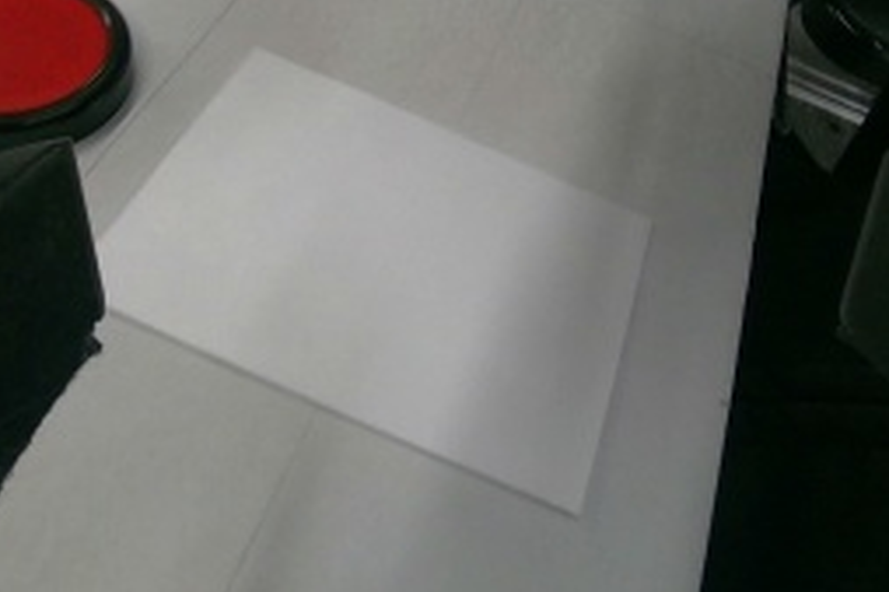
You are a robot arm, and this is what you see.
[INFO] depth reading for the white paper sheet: 22.5 centimetres
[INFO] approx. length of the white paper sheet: 14.8 centimetres
